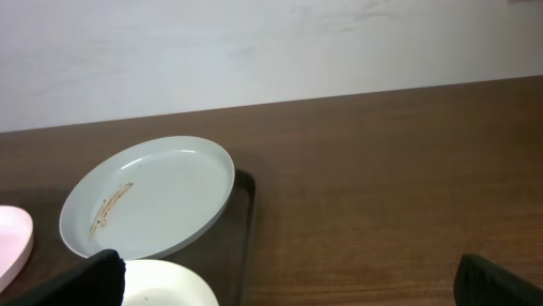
Distance, the spot at [305, 82] to the bluish plate at [152, 208]?
[A] 23 cm
[B] 33 cm
B
Camera distance of the bluish plate at [152, 208]?
[A] 66 cm
[B] 15 cm
[C] 40 cm
[D] 24 cm
C
Which is the more distant of the spot at [357, 93] and the spot at [436, 287]?
[A] the spot at [357, 93]
[B] the spot at [436, 287]
A
Does the spot at [227, 215] or the spot at [202, 95] sit farther from the camera?
[A] the spot at [202, 95]
[B] the spot at [227, 215]
A
